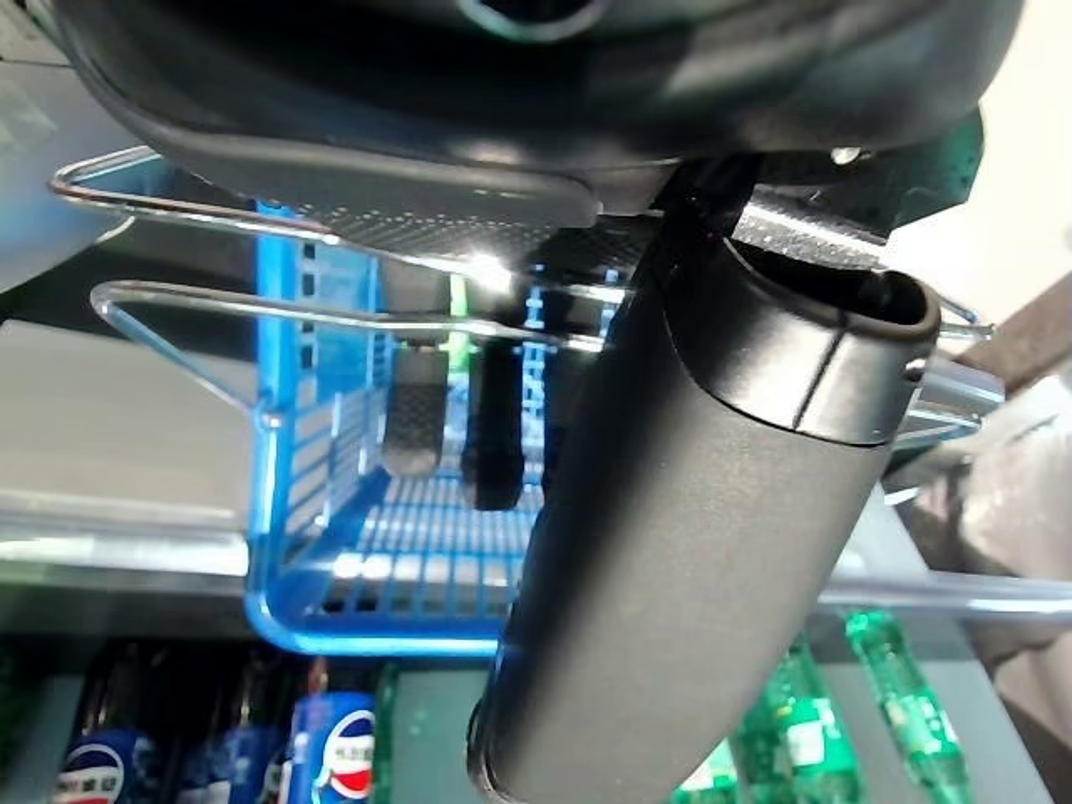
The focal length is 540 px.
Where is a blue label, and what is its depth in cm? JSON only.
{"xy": [332, 727], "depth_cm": 37.7}
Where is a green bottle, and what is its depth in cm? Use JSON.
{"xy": [925, 737], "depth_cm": 53.7}
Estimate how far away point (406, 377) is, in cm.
18.5
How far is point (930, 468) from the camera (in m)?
1.198
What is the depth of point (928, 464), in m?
1.192
